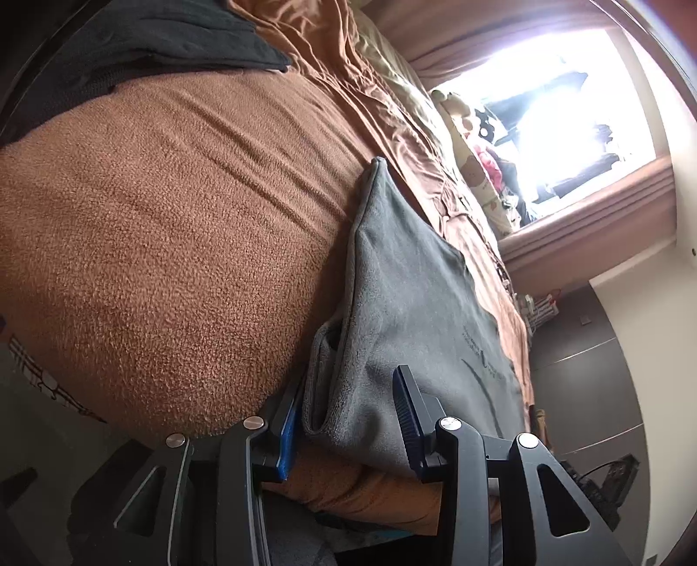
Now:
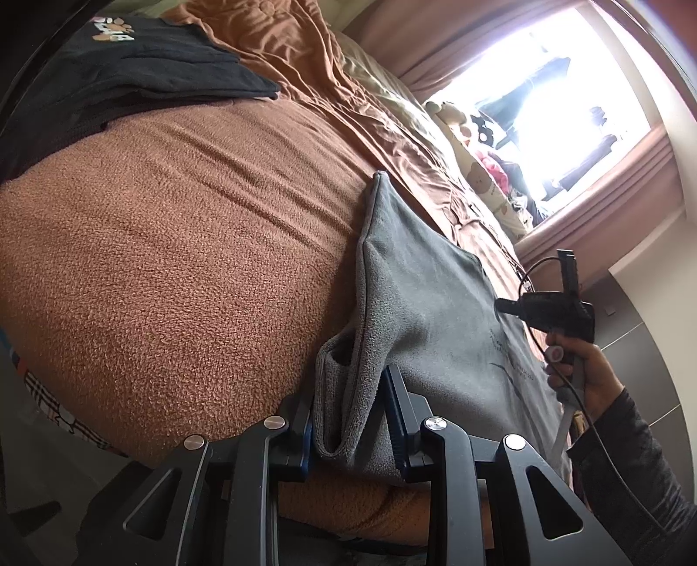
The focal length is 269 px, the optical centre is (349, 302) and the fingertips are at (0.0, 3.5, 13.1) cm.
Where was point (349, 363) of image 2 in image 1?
[337, 349]
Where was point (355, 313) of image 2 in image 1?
[343, 302]
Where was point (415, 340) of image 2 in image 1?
[395, 332]
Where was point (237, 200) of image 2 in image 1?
[241, 178]
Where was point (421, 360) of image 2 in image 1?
[403, 352]
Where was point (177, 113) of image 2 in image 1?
[186, 80]
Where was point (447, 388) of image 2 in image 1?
[424, 381]
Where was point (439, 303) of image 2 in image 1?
[420, 296]
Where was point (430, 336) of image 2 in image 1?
[409, 329]
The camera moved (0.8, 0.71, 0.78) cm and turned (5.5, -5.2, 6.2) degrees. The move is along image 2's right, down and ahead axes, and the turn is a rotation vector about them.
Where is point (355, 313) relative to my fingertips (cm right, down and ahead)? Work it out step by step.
Same point in image 1: (343, 302)
Lens distortion: small
Without the rotation = (343, 302) rotated by (-5.5, 5.2, -6.2) degrees = (369, 327)
Disparity in x = 369 − 355 = 14 px
Pixels from centre = 369 − 349 = 20 px
Depth = (focal length × move right − pixels from centre × move ahead) / disparity = (269 × 0.8 − 20 × 0.78) / 14 = (215.2 − 15.6) / 14 = 199.6 / 14 = 14.3 cm
Right of the camera = (x − centre x) × depth / focal length = (355 − 349) × 14.3 / 269 = 0.3 cm
Down from the camera = (y − centre y) × depth / focal length = (313 − 302) × 14.3 / 269 = 0.6 cm
From the fingertips = (right, down, depth) − fingertips = (0.3, 0.6, 14.3) − (0.0, 3.5, 13.1) = (0.3, -2.9, 1.2) cm
Would closing now pinch that exact spot? no
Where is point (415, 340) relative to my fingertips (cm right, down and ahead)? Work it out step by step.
Same point in image 1: (395, 332)
Lens distortion: too large to triangulate
Depth by eye ≈ 16.2 cm
Right of the camera ≈ 4.1 cm
Down from the camera ≈ 2.4 cm
From the fingertips = (right, down, depth) − fingertips = (4.1, 2.4, 16.2) − (0.0, 3.5, 13.1) = (4.1, -1.1, 3.1) cm
Would closing now pinch that exact spot? no
